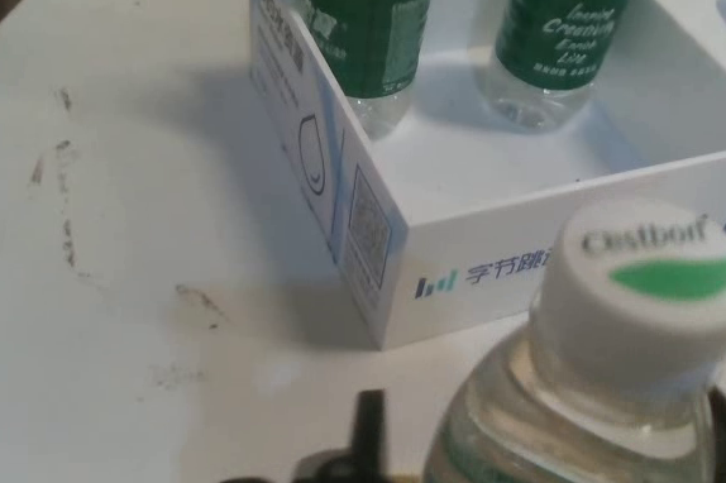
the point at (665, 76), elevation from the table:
2.0 in
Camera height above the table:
10.6 in
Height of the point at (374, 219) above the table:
2.3 in
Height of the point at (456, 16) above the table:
1.0 in
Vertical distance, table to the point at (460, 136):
0.0 in
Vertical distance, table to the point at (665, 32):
2.6 in
